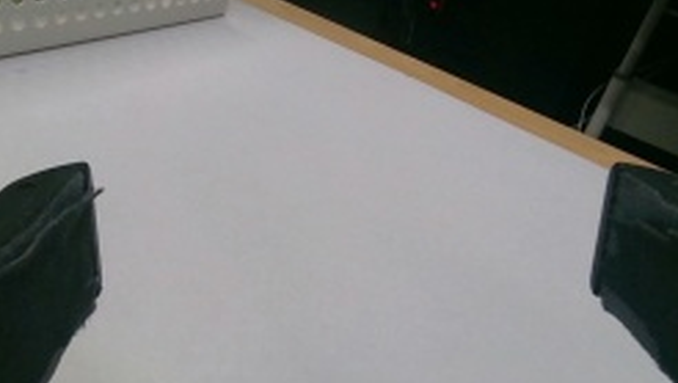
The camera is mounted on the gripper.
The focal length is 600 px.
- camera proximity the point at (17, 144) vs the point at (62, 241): The point at (62, 241).
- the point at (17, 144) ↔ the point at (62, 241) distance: 25 cm.
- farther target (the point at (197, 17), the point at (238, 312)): The point at (197, 17).
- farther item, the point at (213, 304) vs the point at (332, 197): The point at (332, 197).
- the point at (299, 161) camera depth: 34 cm.
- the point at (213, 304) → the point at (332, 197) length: 10 cm.
